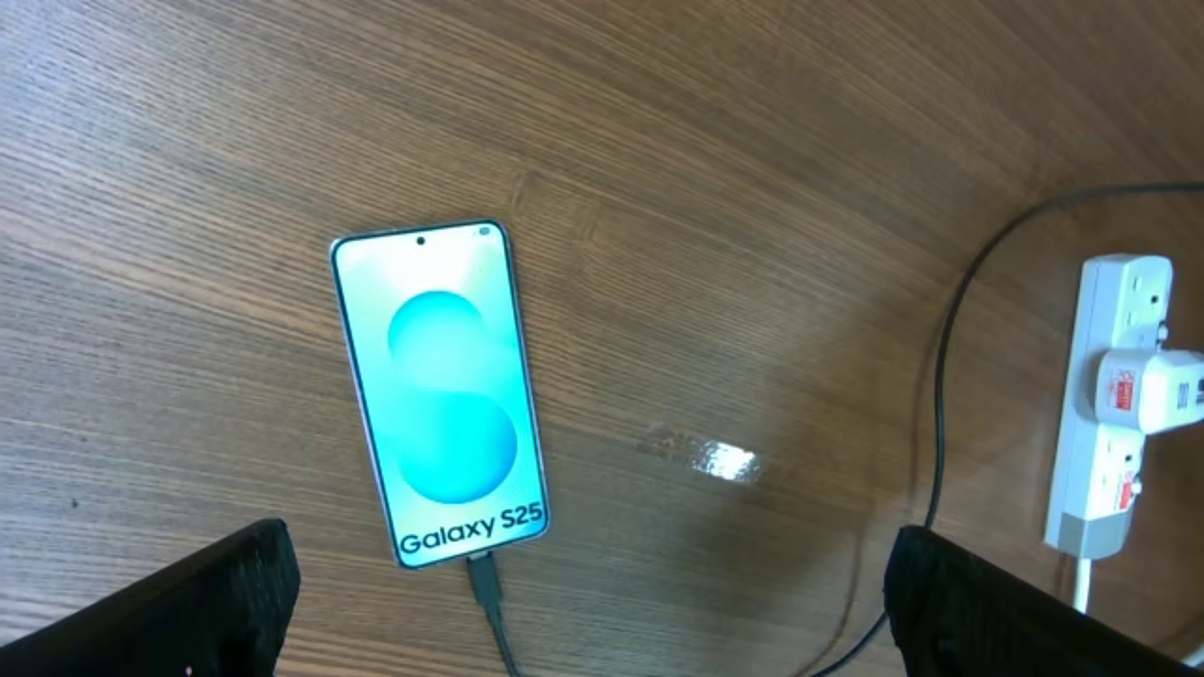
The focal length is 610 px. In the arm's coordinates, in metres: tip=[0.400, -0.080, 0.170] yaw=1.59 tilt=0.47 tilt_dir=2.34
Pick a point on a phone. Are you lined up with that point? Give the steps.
Phone: pixel (424, 279)
Going straight down, the gripper lands at: (457, 363)
Error right in the image ≈ -0.012 m
Error up in the image ≈ 0.035 m
Image right, in the arm's axes = (cos(yaw), sin(yaw)) = (cos(1.59), sin(1.59)) = (-0.019, 1.000)
Image up, in the arm's axes = (-sin(yaw), cos(yaw)) = (-1.000, -0.019)
Move = error right · image right + error up · image up = -0.012 · (-0.019, 1.000) + 0.035 · (-1.000, -0.019) = (-0.035, -0.013) m
Target = tip + move = (0.400, -0.080) + (-0.035, -0.013) = (0.365, -0.093) m
Length of the move = √((-0.035)² + (-0.013)²) = 0.037 m
Lined up (within 0.02 m)? 0.037 ≥ 0.02, so no
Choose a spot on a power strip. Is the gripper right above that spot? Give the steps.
Power strip: pixel (1125, 281)
Going straight down, the gripper lands at: (457, 363)
Error right in the image ≈ 0.409 m
Error up in the image ≈ 0.032 m
Image right, in the arm's axes = (cos(yaw), sin(yaw)) = (cos(1.59), sin(1.59)) = (-0.019, 1.000)
Image up, in the arm's axes = (-sin(yaw), cos(yaw)) = (-1.000, -0.019)
Move = error right · image right + error up · image up = 0.409 · (-0.019, 1.000) + 0.032 · (-1.000, -0.019) = (-0.040, 0.408) m
Target = tip + move = (0.400, -0.080) + (-0.040, 0.408) = (0.360, 0.328) m
Length of the move = √((-0.040)² + 0.408²) = 0.410 m
Lined up (within 0.02 m)? 0.410 ≥ 0.02, so no
